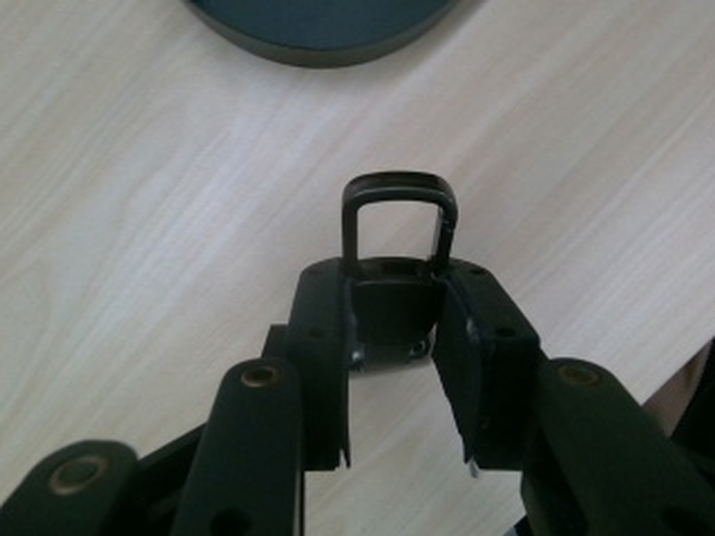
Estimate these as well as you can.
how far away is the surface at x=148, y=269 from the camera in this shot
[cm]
Roughly 21.5 cm from the viewpoint.
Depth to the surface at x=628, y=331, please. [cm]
Approximately 23.1 cm.
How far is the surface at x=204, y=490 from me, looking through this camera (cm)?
I'd say 5.1 cm.
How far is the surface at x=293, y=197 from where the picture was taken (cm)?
21.4 cm, roughly.
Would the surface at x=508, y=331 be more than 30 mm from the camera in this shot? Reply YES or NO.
YES
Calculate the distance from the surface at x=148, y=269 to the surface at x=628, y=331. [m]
My estimate is 0.224 m.
